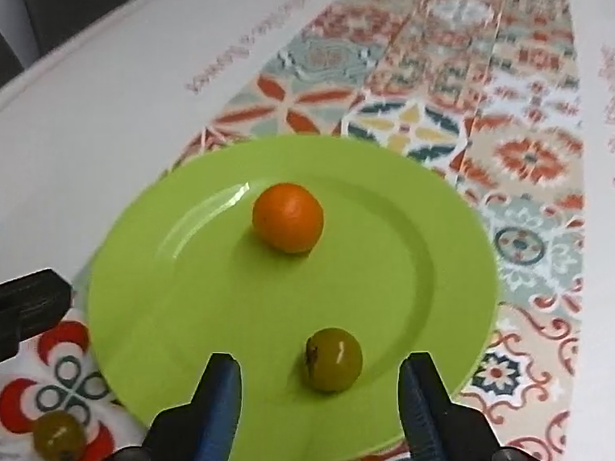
If I push the green plate seen at (184, 284) from its left side, will it move toward the centre or away from the centre of the photo? Toward the centre
A snug case is made for the green plate seen at (184, 284) and another for the oval orange fruit seen at (288, 218). Which case should the gripper reach for to store the oval orange fruit seen at (288, 218), the bigger box or the smaller box? The smaller box
